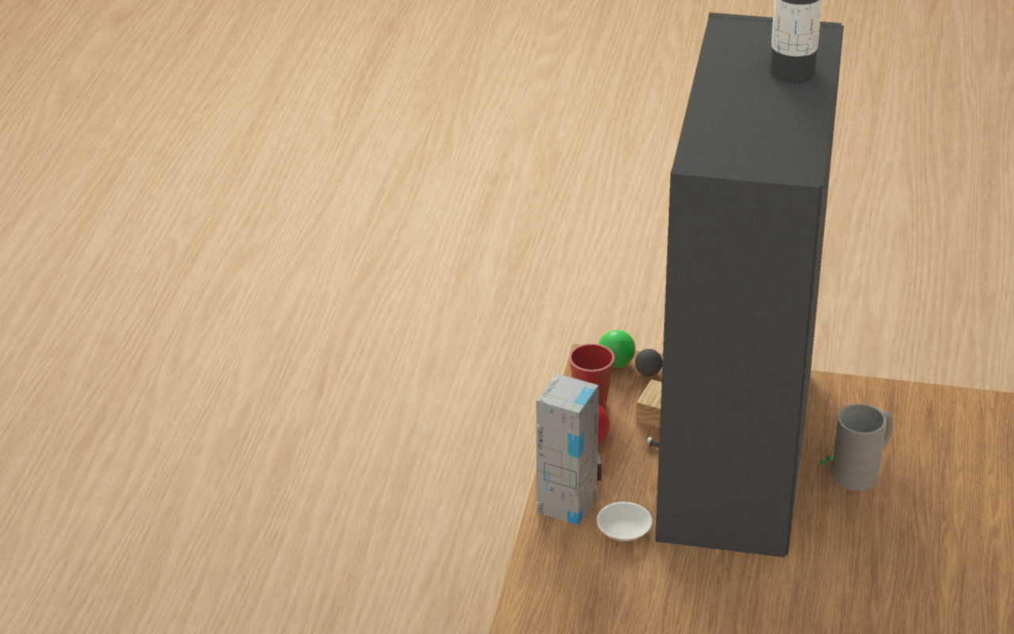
### The cup at (593, 367) — depth? A rough figure will do. Reply in plain English.
In camera coordinates, the cup at (593, 367) has a depth of 3.1 m.

### What is the distance between the camera and the box at (566, 448)? A rough figure will do. Reply in plain English.
From the viewpoint of this photo, the box at (566, 448) is 2.9 m away.

### Hey, which is nearer the camera, the spot at pixel (387, 600) or the bowl at (624, 521)? Reply in plain English.
Of the spot at pixel (387, 600) and the bowl at (624, 521), the one in front from the camera's view is the bowl at (624, 521).

### Of the spot at pixel (440, 291) and the spot at pixel (579, 371), which one is farther from the camera? Reply in plain English.
Between the spot at pixel (579, 371) and the spot at pixel (440, 291), the greater distance from the camera belongs to the spot at pixel (440, 291).

### Which is farther out, the spot at pixel (695, 108) or the ball at (619, 346)? Reply in plain English.
Ranking the spot at pixel (695, 108) and the ball at (619, 346) by depth, the farther comes out as the ball at (619, 346).

